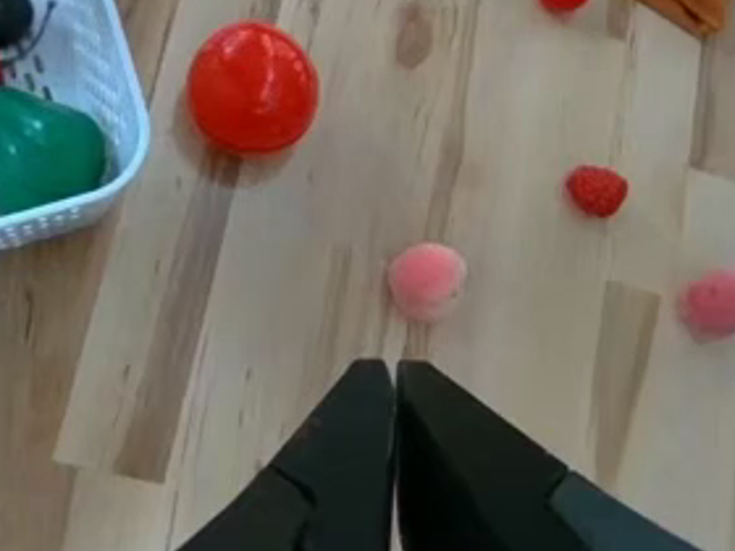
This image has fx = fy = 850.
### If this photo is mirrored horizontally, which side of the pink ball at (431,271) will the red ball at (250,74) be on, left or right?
right

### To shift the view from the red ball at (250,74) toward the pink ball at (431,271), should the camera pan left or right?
right

